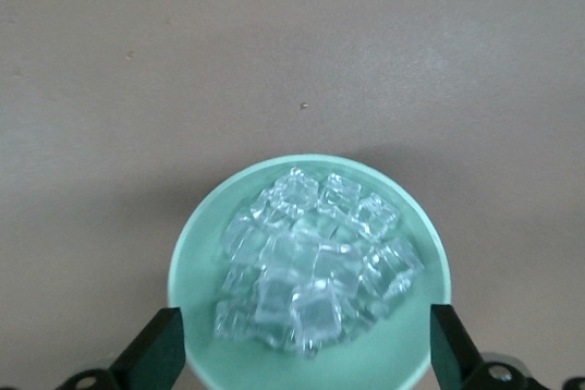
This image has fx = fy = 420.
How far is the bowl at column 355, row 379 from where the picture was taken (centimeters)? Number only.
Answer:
21.9
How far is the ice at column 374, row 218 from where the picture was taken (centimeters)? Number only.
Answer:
21.4
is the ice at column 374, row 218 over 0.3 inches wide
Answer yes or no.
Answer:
yes
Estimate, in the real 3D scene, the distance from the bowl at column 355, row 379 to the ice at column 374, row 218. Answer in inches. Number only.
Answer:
3.4
